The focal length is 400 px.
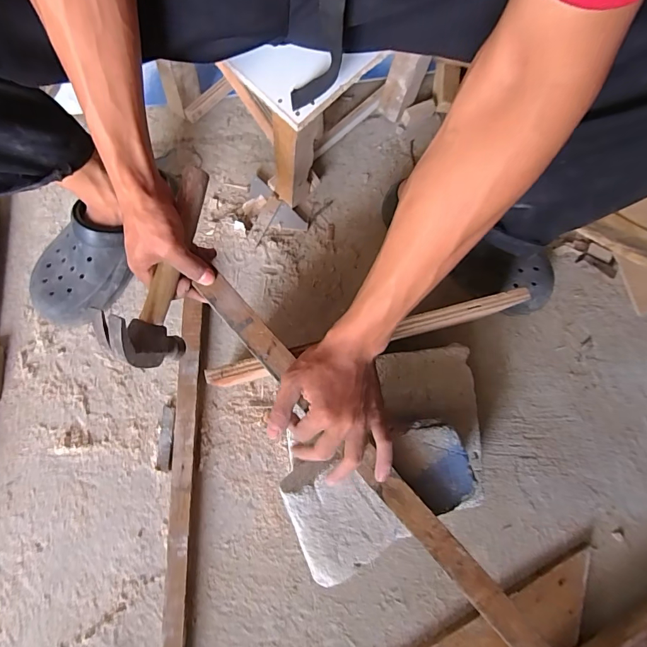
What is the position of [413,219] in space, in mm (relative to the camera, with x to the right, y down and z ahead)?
(66, -79, 313)

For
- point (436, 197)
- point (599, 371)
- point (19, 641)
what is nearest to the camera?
point (436, 197)

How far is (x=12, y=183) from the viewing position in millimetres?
404

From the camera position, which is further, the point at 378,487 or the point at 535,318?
the point at 535,318

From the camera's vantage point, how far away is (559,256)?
674 millimetres

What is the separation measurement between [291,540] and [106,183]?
1.716ft

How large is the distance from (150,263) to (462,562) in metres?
0.430

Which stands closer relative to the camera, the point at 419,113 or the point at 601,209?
the point at 601,209

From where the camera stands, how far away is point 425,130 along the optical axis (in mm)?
700

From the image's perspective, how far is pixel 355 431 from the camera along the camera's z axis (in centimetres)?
39.7

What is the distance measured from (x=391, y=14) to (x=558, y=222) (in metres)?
0.266

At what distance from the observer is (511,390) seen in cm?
62.2

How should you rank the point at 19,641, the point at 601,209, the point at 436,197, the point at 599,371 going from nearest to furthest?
the point at 436,197
the point at 601,209
the point at 19,641
the point at 599,371

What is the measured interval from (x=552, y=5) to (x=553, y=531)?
24.27 inches

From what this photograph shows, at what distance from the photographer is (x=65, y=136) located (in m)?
0.402

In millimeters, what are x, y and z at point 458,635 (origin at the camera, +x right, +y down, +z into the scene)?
(171, 406, 541)

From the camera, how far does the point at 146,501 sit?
53.9 cm

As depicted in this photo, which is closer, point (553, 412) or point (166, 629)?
point (166, 629)

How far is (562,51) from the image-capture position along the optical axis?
228 millimetres

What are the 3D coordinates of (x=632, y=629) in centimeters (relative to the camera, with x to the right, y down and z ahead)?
(37.5, 37.6, 53.2)

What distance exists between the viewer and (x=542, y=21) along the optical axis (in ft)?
0.736

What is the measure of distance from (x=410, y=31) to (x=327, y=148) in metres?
0.310

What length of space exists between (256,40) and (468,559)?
0.547 metres
